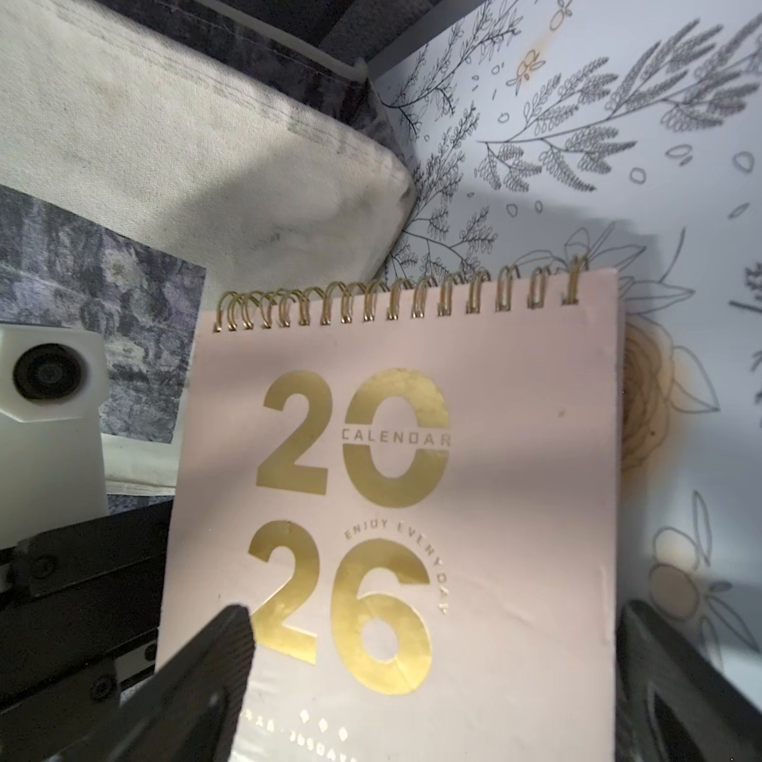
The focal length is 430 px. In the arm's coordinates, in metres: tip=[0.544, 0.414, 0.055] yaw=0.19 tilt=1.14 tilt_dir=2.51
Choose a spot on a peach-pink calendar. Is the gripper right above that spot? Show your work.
Peach-pink calendar: at (409, 494)
Where the gripper would land: (449, 624)
Gap right in the picture ~ -0.008 m
Gap up in the picture ~ 0.027 m
Picture right, in the arm's axes = (cos(yaw), sin(yaw)) = (cos(0.19), sin(0.19)) = (0.982, 0.189)
Picture up, in the arm's axes = (-sin(yaw), cos(yaw)) = (-0.189, 0.982)
Move = gap right * picture right + gap up * picture up = -0.008 * (0.982, 0.189) + 0.027 * (-0.189, 0.982) = (-0.013, 0.025) m
New position = tip + move = (0.544, 0.414) + (-0.013, 0.025) = (0.531, 0.439) m
Length of the move = sqrt((-0.013)**2 + 0.025**2) = 0.028 m
Lined up (within 0.02 m)? 0.028 >= 0.02, so no
